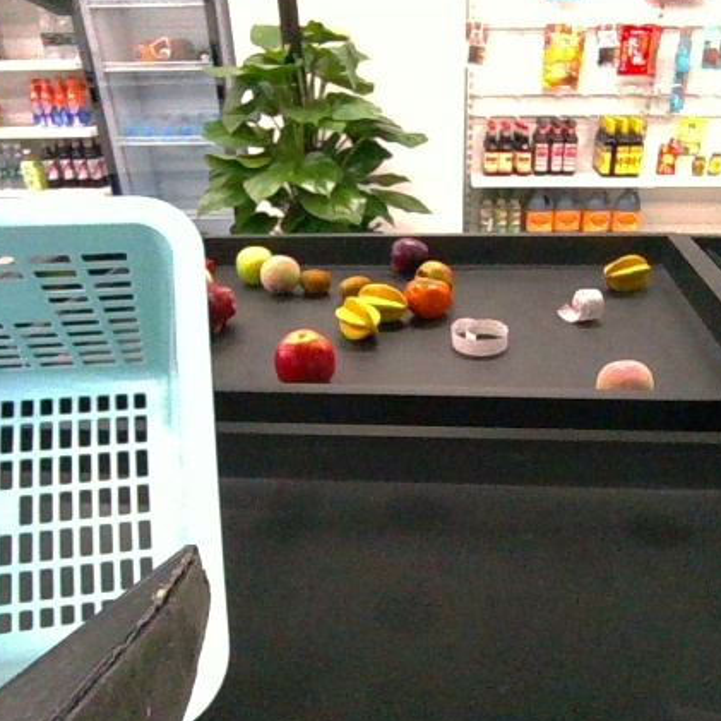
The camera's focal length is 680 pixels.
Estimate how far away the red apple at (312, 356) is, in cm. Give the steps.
True size: about 9.0 cm
Opposite edges: (274, 356), (334, 356)
Size in pixels = 334 - 274 = 60 px
Depth = focal length * true size / size in pixels = 680 * 9.0 / 60 = 102.0 cm
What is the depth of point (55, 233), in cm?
36.8
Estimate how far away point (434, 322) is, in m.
1.239
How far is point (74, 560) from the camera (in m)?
0.479
